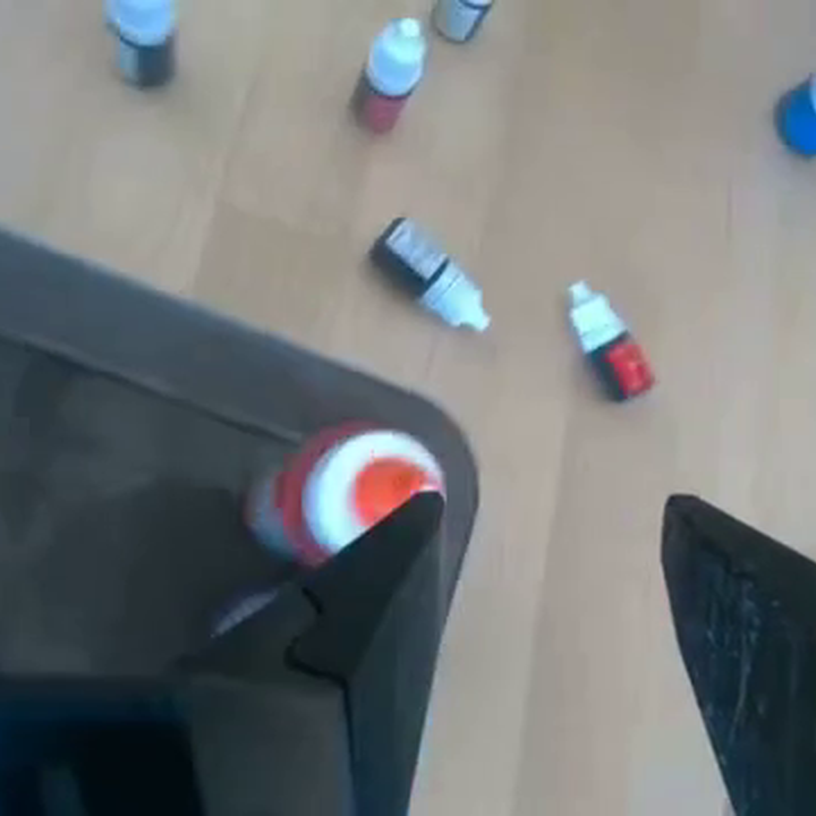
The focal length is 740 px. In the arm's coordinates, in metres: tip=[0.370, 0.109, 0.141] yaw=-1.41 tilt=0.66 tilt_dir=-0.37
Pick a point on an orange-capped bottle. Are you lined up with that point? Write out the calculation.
Orange-capped bottle: at (343, 493)
Where the gripper would land if it went straight down: (350, 545)
Error right in the picture ~ -0.022 m
Error up in the picture ~ 0.010 m
Picture right, in the arm's axes = (cos(yaw), sin(yaw)) = (cos(-1.41), sin(-1.41)) = (0.160, -0.987)
Picture up, in the arm's axes = (-sin(yaw), cos(yaw)) = (0.987, 0.160)
Move = error right * picture right + error up * picture up = -0.022 * (0.160, -0.987) + 0.010 * (0.987, 0.160) = (0.006, 0.023) m
New position = tip + move = (0.370, 0.109) + (0.006, 0.023) = (0.376, 0.132) m
Distance to move = sqrt(0.006**2 + 0.023**2) = 0.024 m
Lined up (within 0.02 m)? 0.024 >= 0.02, so no
